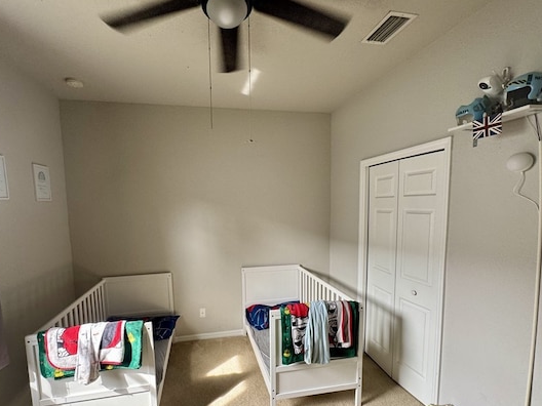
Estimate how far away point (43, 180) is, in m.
2.29
